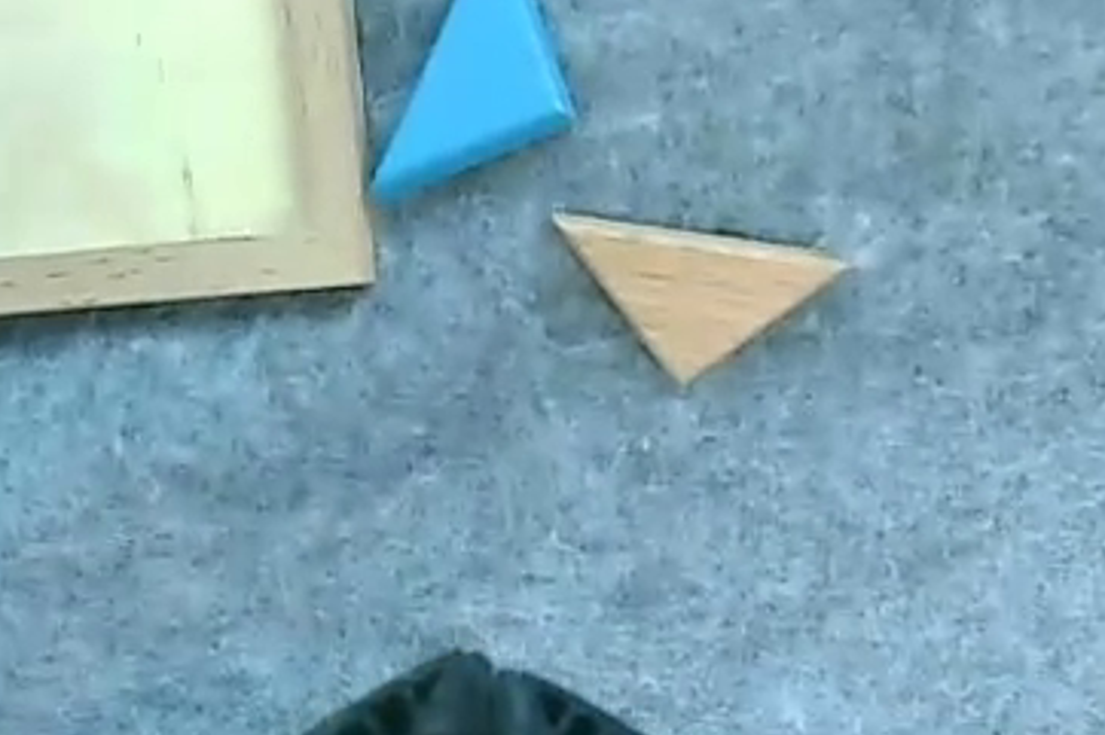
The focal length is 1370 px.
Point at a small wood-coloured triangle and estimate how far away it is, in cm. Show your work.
Location: (703, 288)
Opposite edges: (681, 383), (703, 232)
Span in pixels = √((703 - 681)² + (383 - 232)²) = 153 px
Real span ≈ 2.4 cm
Depth = focal length · real span / span in pixels = 1370 · 2.4 / 153 = 21.5 cm
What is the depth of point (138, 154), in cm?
22.5
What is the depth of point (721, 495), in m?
0.229
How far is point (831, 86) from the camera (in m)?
0.220
